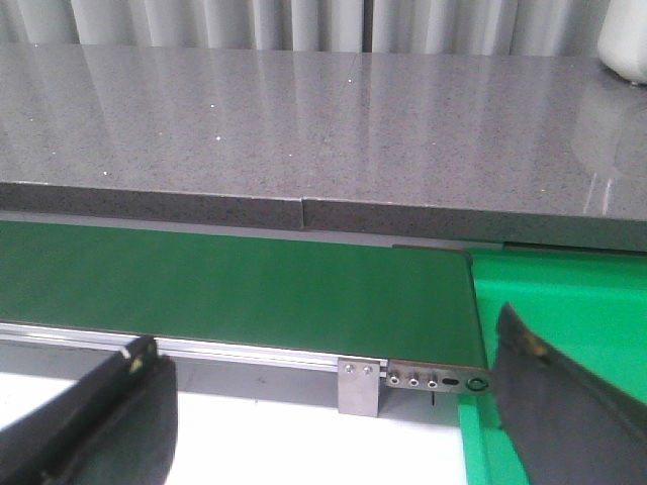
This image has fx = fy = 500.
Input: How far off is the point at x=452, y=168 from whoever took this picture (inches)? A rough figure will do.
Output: 24 in
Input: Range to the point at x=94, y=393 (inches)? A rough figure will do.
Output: 3 in
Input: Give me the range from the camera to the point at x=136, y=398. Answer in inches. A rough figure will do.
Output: 4 in
